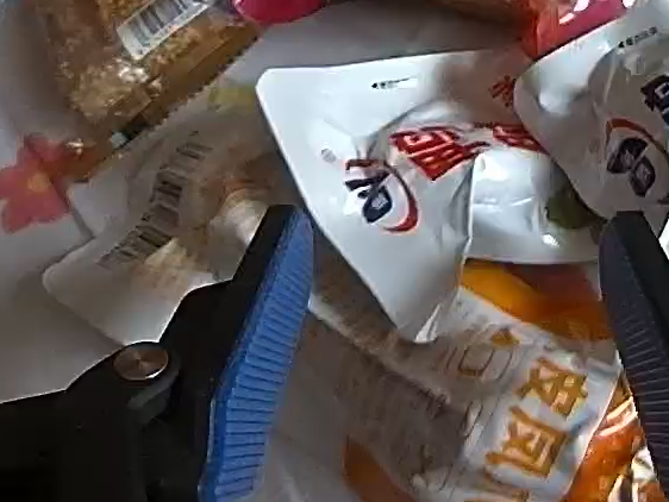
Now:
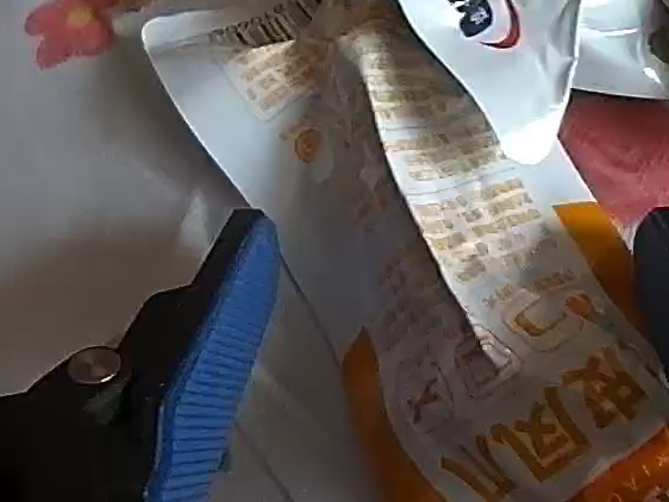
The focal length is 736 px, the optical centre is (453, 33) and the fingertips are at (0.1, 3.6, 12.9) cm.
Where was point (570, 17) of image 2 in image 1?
[463, 199]
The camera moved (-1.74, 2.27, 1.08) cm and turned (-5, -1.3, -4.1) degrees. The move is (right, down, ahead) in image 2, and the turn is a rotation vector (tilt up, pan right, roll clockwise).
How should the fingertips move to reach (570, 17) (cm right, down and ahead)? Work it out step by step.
In image 1: (463, 199)
Lens distortion: small
Corrected for the turn = (463, 199) rotated by (5, 1.3, 4.1) degrees = (470, 134)
Disparity in y = 134 - 17 = 117 px
Pixels from centre = 134 - 33 = 101 px
Depth = (focal length * move down - pixels from centre * move ahead) / disparity = (736 * 2.27 - 101 * 1.08) / 117 = (1670.72 - 109.08) / 117 = 1561.64 / 117 = 13.3 cm
Right of the camera = (x - centre x) * depth / focal length = (570 - 453) * 13.3 / 736 = 2.1 cm
Down from the camera = (y - centre y) * depth / focal length = (17 - 33) * 13.3 / 736 = -0.3 cm
Offset = (right, down, depth) - fingertips = (2.1, -0.3, 13.3) - (0.1, 3.6, 12.9) = (2.0, -3.9, 0.4) cm
Between the fingers? no
